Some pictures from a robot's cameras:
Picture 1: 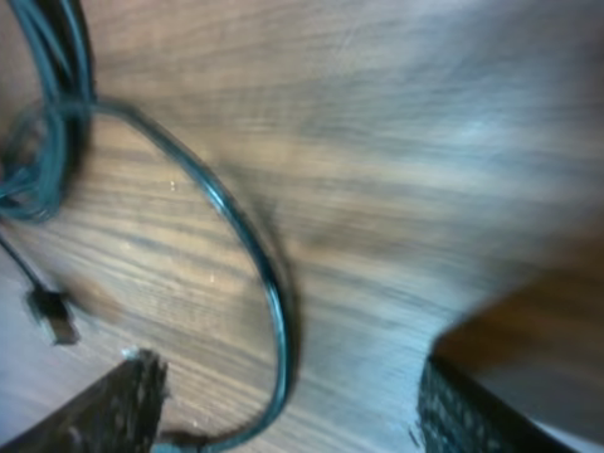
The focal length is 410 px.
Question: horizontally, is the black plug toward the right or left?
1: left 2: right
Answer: 1

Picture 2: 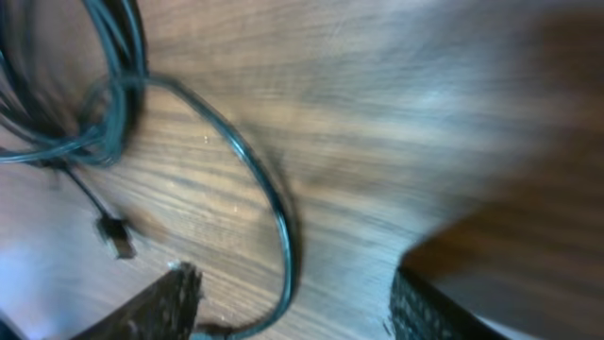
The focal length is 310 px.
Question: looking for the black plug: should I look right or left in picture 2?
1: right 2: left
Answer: 2

